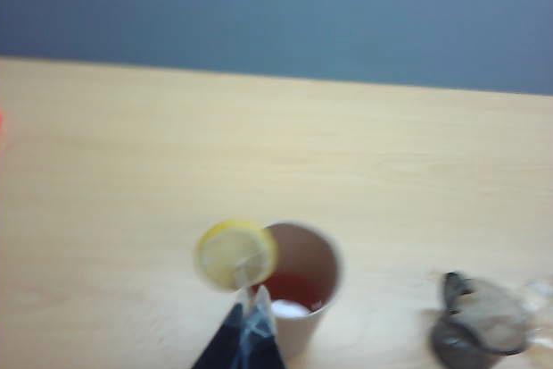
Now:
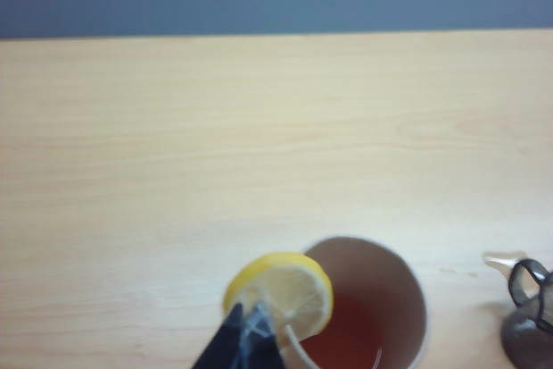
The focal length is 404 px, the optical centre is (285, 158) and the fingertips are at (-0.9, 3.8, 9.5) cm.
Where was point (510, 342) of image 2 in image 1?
[437, 338]
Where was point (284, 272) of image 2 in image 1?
[238, 234]
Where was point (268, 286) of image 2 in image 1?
[225, 241]
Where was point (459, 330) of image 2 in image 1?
[395, 324]
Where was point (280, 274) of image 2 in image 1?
[235, 235]
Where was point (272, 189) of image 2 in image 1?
[260, 199]
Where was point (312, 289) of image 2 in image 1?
[257, 250]
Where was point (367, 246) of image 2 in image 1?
[308, 233]
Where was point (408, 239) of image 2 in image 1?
[365, 250]
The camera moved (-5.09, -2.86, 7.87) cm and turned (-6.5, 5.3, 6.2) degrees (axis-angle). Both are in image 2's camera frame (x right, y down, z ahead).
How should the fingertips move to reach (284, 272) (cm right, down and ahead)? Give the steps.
Match in image 1: (238, 234)
Lens distortion: small
Without the rotation = (238, 234) rotated by (6.5, -5.3, -6.2) degrees = (207, 195)
Shift in x = 207 - 284 = -77 px
Pixels from centre = 207 - 285 = -78 px
Depth = (focal length × move right - pixels from centre × move ahead) / shift = (404 × (-5.09) - (-78) × 7.87) / (-77) = (-2056.36 - (-613.86)) / (-77) = -1442.5 / (-77) = 18.7 cm
Right of the camera = (x - centre x) × depth / focal length = (284 - 285) × 18.7 / 404 = 0.0 cm
Down from the camera = (y - centre y) × depth / focal length = (272 - 158) × 18.7 / 404 = 5.3 cm
Offset = (right, down, depth) - fingertips = (0.0, 5.3, 18.7) - (-0.9, 3.8, 9.5) = (0.9, 1.5, 9.2) cm
Between the fingers? no
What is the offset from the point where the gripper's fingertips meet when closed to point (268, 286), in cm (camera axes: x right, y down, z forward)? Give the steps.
Match in image 1: (225, 241)
Lens distortion: small
Without the rotation = (225, 241) rotated by (6.5, -5.3, -6.2) degrees = (195, 203)
Shift in y = 203 - 286 = -83 px
Pixels from centre = 203 - 158 = 45 px
Depth = (focal length × move down - pixels from centre × move ahead) / shift = (404 × (-2.86) - 45 × 7.87) / (-83) = (-1155.44 - 354.15) / (-83) = -1509.59 / (-83) = 18.2 cm
Right of the camera = (x - centre x) × depth / focal length = (268 - 285) × 18.2 / 404 = -0.8 cm
Down from the camera = (y - centre y) × depth / focal length = (286 - 158) × 18.2 / 404 = 5.8 cm
Offset = (right, down, depth) - fingertips = (-0.8, 5.8, 18.2) - (-0.9, 3.8, 9.5) = (0.1, 2.0, 8.7) cm
Between the fingers? no
